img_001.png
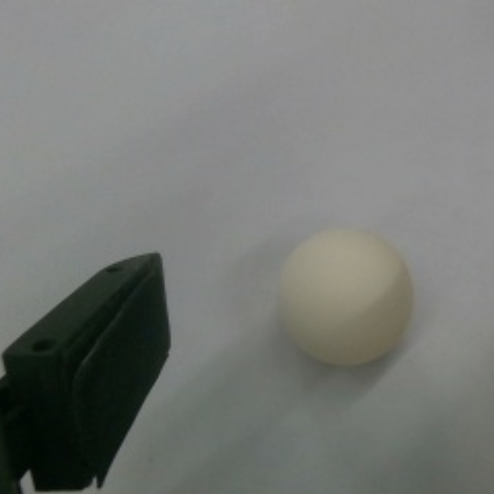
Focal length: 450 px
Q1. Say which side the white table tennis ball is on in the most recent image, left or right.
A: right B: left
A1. A: right

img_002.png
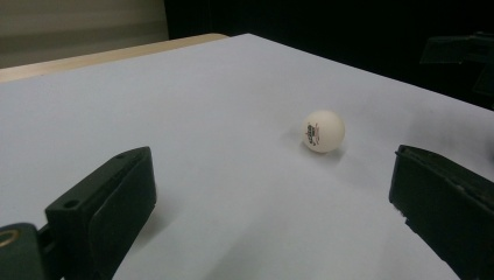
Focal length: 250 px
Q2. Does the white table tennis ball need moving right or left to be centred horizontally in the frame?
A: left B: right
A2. A: left

